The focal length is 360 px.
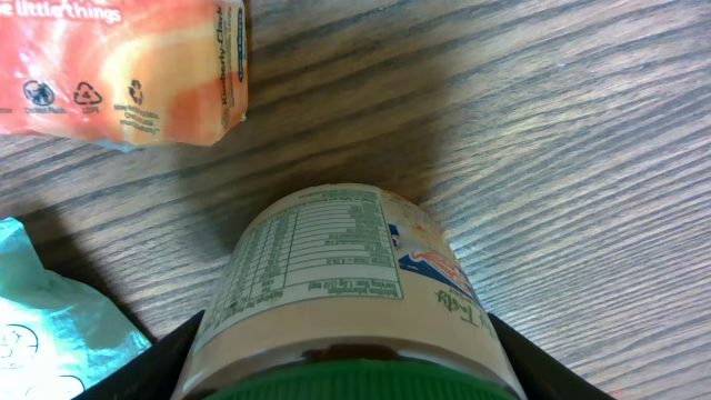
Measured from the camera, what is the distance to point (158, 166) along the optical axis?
9.8cm

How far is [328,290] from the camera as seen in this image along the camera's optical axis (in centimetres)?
6.3

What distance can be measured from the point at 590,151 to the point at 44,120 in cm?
13.1

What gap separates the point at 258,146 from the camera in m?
0.097

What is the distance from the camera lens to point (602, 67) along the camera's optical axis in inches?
3.67

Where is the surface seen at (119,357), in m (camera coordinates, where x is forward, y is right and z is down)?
(0.108, -0.071, 0.048)

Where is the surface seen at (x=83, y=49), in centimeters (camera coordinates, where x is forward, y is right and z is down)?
(6.3, -4.7, -2.6)

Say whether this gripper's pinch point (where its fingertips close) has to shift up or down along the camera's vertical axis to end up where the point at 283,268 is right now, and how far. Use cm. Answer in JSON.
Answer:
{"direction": "up", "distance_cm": 2.1}

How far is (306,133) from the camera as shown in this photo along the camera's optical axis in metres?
0.097

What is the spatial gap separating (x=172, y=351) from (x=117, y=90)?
0.166 feet

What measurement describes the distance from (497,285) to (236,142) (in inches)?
3.76

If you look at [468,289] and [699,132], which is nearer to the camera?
[468,289]

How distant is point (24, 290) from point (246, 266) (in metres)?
0.060

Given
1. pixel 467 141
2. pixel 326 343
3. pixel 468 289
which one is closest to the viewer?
pixel 326 343

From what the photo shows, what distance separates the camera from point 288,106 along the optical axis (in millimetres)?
93

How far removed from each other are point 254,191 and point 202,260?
30 mm

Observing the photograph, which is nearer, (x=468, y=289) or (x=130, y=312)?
(x=468, y=289)

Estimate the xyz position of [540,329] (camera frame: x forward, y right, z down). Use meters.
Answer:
(0.133, 0.070, 0.049)

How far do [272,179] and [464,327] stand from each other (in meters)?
0.064

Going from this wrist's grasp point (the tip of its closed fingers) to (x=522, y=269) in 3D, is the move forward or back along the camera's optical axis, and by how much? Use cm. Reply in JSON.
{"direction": "forward", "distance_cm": 2.5}

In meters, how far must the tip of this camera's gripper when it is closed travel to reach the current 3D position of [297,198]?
0.038

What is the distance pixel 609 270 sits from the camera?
12.2cm

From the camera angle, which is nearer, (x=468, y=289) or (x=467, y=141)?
(x=468, y=289)

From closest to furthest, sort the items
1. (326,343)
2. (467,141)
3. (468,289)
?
(326,343), (468,289), (467,141)

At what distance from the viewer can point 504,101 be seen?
3.76 inches

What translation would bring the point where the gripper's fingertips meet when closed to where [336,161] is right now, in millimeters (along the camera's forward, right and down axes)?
(6, -4, -45)

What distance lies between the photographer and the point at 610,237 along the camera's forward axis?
0.116m
